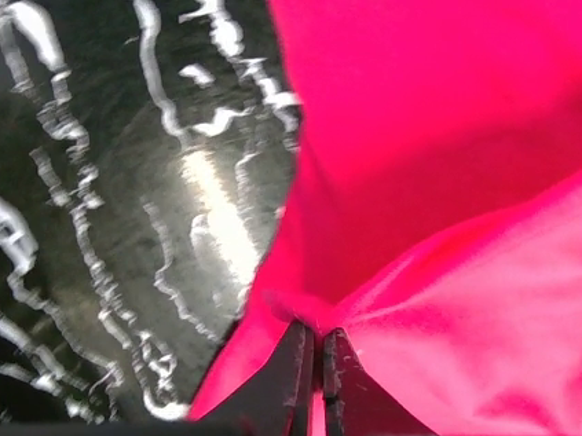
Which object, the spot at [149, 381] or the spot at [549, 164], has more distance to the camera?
spot at [149, 381]

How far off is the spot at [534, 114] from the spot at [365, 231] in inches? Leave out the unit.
3.5

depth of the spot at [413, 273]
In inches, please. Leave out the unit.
8.5

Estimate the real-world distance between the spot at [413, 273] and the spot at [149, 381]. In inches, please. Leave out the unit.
5.8

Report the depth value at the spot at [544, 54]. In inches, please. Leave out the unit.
8.7

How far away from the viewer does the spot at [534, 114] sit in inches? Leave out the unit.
8.9

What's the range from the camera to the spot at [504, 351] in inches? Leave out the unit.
9.5

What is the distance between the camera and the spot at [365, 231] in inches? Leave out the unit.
9.5

